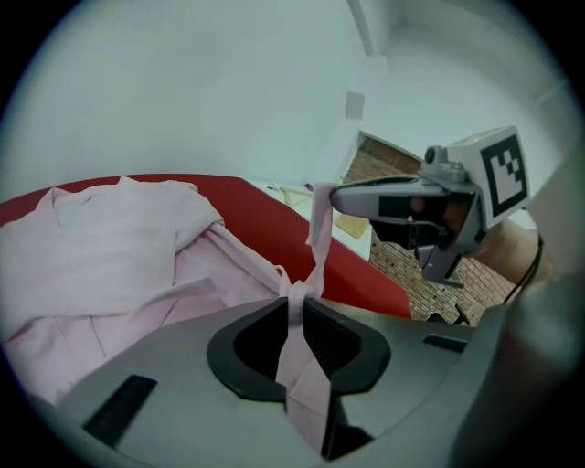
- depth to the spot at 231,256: 18.0 centimeters
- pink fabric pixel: 294,315
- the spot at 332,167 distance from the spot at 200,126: 99.7 centimeters
